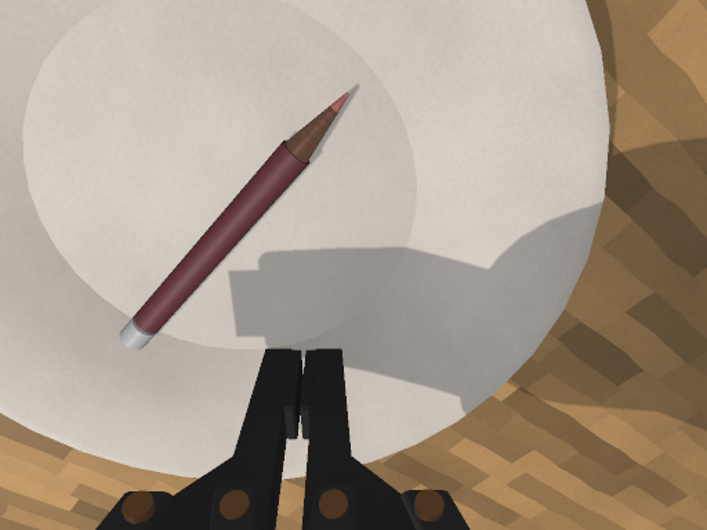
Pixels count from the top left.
Operator: What's the camera depth reading for the plate at pixel (348, 257)? Report lengths in inches.
Robot: The camera is 4.9 inches from the plate at pixel (348, 257).
Operator: Depth to the pen at pixel (229, 228), please. Report lengths in inches.
Robot: Depth: 4.3 inches.
Operator: Tell me which of point (562, 464) and point (696, 355) is more distant from the lens.
Robot: Point (562, 464), by depth.
Operator: What is the distance between the camera and point (137, 153)? Report lengths in inches.
Robot: About 4.3 inches.
Operator: camera to point (488, 347) distance pls
Report lengths in inches.
Robot: It's roughly 4.8 inches from the lens.
